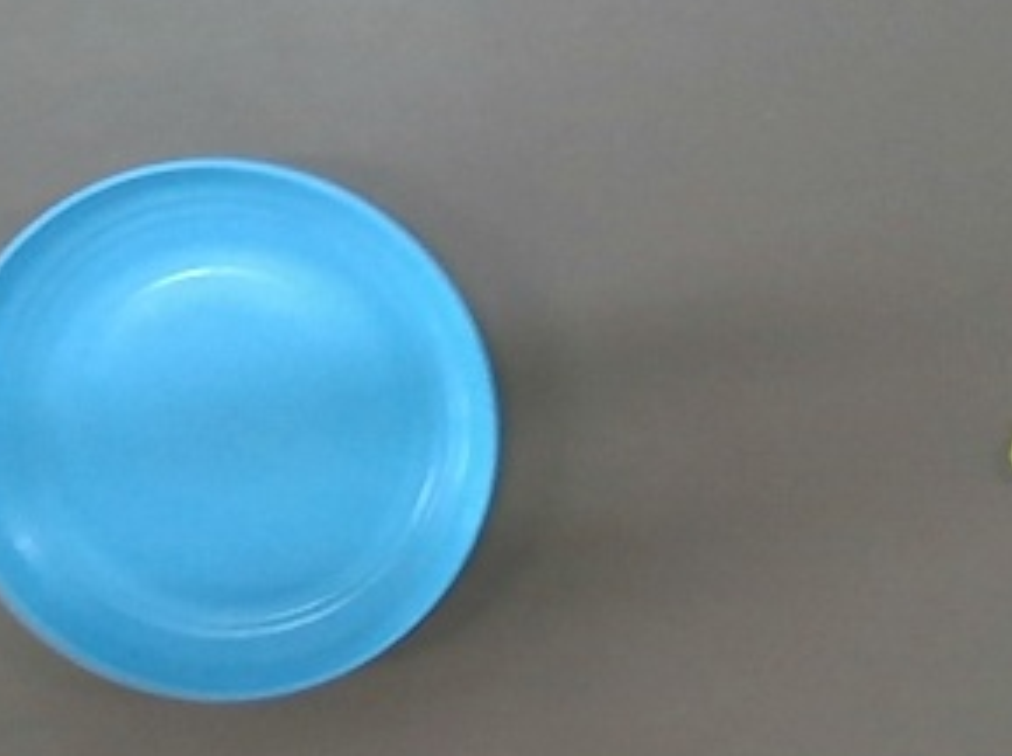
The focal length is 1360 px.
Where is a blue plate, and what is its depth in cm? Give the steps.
Location: (222, 435)
Edges: (217, 162), (217, 701)
Apparent size = 701 - 162 = 539 px
Physical size: about 19.6 cm
Depth = focal length * physical size / apparent size = 1360 * 19.6 / 539 = 49.5 cm
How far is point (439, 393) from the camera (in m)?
0.495
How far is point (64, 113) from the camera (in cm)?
47.7
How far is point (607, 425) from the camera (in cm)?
51.1
